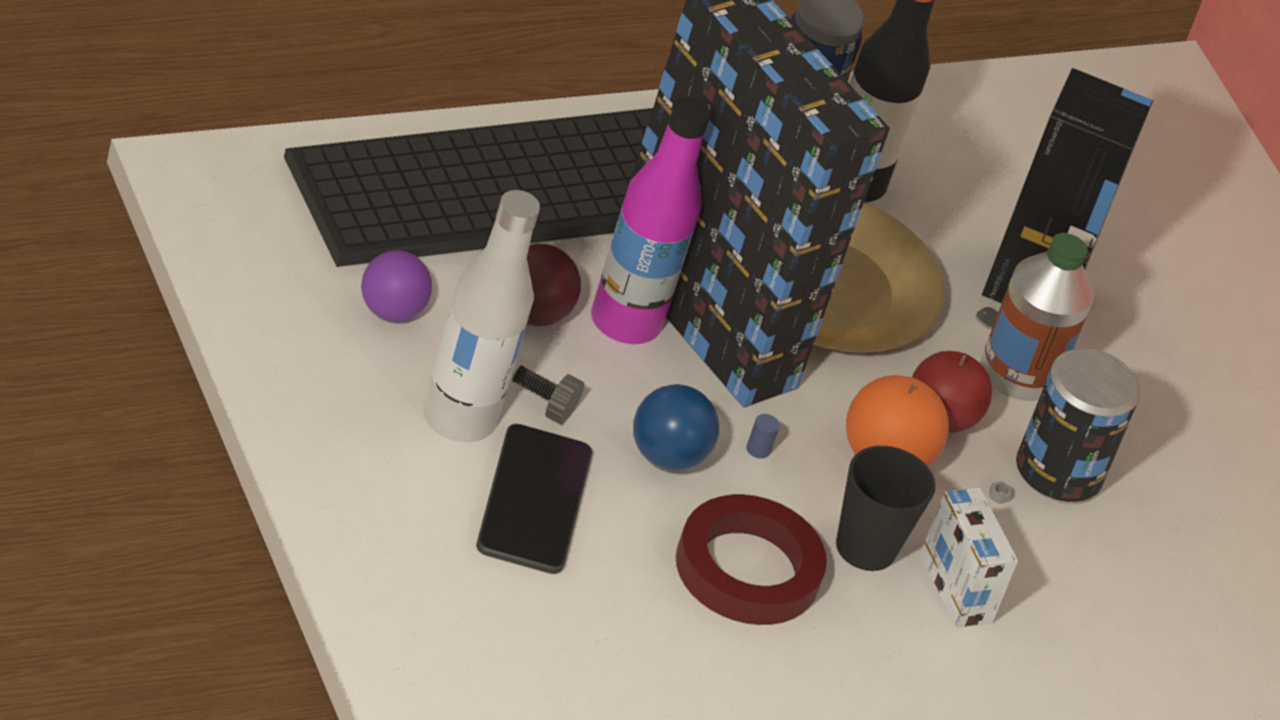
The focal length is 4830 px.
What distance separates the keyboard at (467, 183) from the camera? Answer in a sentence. The camera is 3.97 metres from the keyboard at (467, 183).
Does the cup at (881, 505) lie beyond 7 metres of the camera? No
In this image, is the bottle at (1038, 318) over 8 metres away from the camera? No
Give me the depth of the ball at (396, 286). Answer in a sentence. The depth is 3.82 metres.
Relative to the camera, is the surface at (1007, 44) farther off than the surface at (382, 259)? Yes
